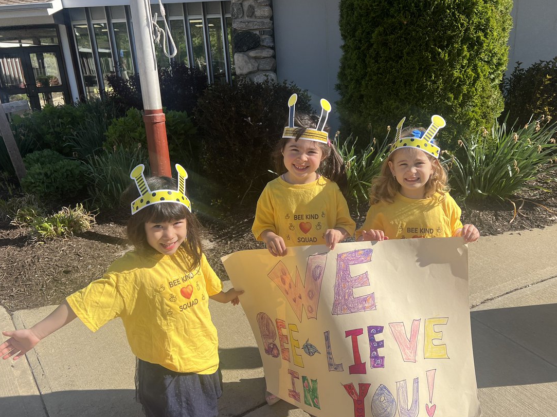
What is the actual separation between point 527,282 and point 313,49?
5305mm

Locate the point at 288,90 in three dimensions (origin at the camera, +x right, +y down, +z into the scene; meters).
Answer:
(0.11, -1.30, 5.02)

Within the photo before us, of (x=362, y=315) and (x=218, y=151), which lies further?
(x=218, y=151)

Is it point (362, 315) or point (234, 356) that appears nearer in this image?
point (362, 315)

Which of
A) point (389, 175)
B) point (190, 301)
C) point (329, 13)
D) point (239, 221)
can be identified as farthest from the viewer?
point (329, 13)

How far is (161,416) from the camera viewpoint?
6.04 feet

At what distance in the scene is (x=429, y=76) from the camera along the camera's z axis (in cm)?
467

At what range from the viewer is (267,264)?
2.06 m

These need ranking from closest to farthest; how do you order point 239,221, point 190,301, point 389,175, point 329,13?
point 190,301 → point 389,175 → point 239,221 → point 329,13

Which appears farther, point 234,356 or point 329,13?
point 329,13

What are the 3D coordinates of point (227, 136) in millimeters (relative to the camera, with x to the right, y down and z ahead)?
(-506, -719, 4547)

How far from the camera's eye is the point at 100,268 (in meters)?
3.76

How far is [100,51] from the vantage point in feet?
38.9

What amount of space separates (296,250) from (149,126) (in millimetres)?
2365

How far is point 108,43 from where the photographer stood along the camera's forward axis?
11727 mm

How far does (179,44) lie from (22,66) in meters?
4.47

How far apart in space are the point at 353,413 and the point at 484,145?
11.8 feet

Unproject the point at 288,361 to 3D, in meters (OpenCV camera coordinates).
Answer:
(0.05, 0.72, 2.11)

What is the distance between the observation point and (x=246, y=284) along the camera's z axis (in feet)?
7.06

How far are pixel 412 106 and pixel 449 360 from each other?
342 centimetres

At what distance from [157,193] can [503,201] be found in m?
4.02

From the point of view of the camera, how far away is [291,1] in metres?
7.22

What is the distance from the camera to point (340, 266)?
6.35 feet
